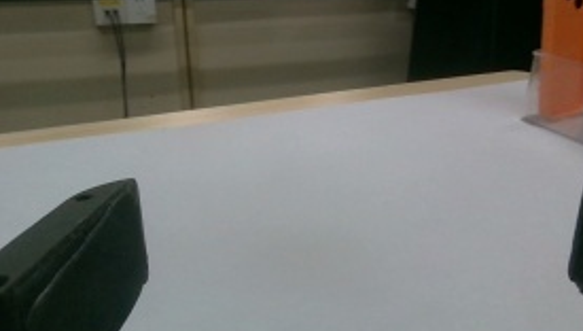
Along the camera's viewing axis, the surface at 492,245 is 28 centimetres out.
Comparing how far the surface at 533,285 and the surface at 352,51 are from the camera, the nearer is the surface at 533,285.
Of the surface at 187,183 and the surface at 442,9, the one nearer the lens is the surface at 187,183.
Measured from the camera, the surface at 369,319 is 22 centimetres away.
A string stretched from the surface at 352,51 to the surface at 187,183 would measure 156 centimetres.
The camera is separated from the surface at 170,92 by 152 centimetres.
